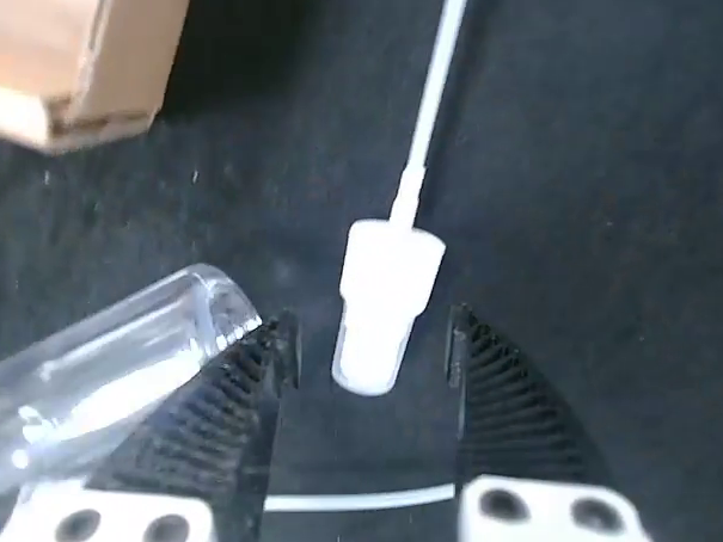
Estimate how far from the lens the loose bottle at (108, 361) is.
Close to 15.3 cm.
Depth to the spot at (394, 196), please.
Close to 14.0 cm.
Compute the norm of the vector from the spot at (160, 254) to the loose bottle at (108, 361).
Roughly 3.5 cm.
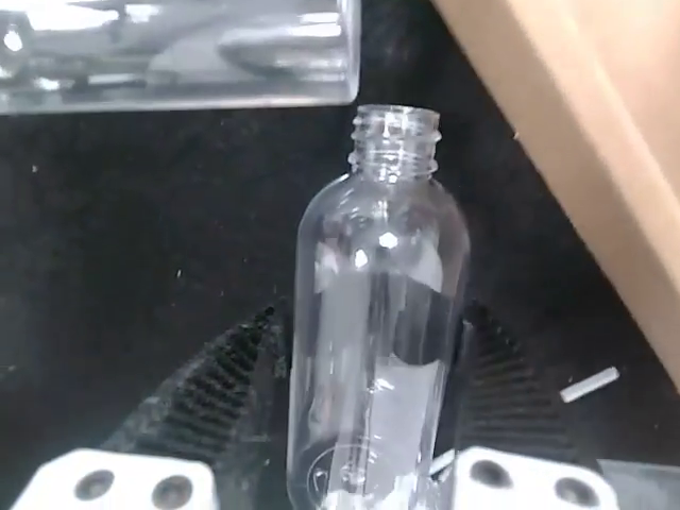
Estimate how far from the lens the spot at (481, 337) is.
Close to 11.3 cm.
Depth to the open bottle at (378, 244), please.
Close to 10.3 cm.
Compute the norm of the vector from the open bottle at (378, 244) to the spot at (476, 52).
Roughly 5.0 cm.
